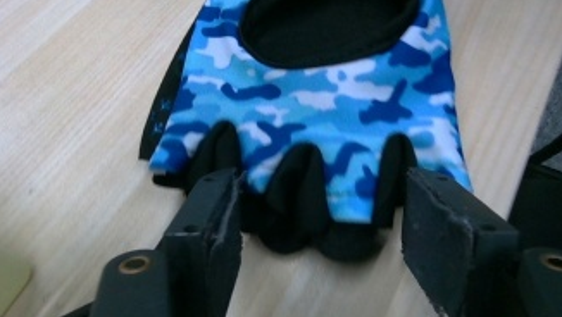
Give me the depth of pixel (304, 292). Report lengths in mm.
It's 108 mm away.
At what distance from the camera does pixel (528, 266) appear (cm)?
It's roughly 6.0 cm from the lens.
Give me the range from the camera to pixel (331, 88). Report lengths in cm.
Somewhere near 11.5 cm.
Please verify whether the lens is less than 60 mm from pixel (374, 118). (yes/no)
No
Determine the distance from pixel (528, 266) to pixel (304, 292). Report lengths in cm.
About 6.2 cm apart.
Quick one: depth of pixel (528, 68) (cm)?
It's 14.0 cm away.
